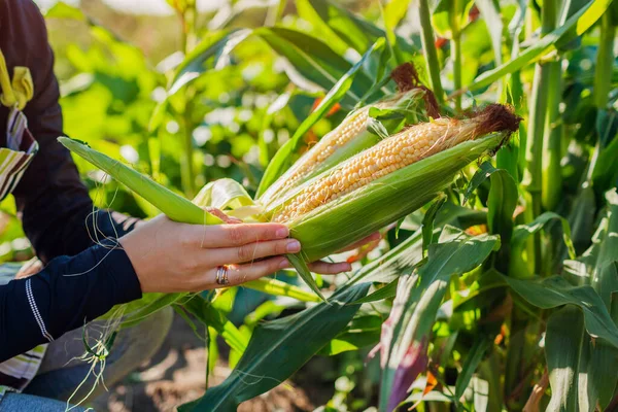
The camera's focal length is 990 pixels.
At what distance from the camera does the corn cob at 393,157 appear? 34.5 inches
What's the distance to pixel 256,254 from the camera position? 34.7 inches
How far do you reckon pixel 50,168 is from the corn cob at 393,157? 18.1 inches
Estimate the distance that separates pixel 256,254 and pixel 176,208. 3.2 inches
